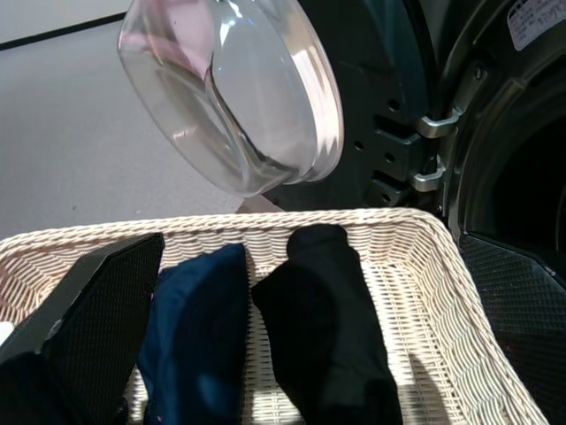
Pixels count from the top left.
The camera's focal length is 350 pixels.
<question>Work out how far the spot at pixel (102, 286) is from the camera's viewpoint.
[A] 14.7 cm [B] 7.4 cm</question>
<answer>B</answer>
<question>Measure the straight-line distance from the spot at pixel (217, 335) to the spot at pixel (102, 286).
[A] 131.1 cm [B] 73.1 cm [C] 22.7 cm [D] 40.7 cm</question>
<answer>C</answer>
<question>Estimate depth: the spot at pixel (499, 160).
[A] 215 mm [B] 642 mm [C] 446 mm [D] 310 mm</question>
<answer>A</answer>
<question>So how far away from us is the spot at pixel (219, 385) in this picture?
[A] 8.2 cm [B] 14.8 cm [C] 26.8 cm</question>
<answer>C</answer>
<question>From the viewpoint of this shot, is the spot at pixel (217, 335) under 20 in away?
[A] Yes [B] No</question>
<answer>A</answer>
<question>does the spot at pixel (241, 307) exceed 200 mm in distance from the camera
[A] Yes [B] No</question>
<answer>A</answer>
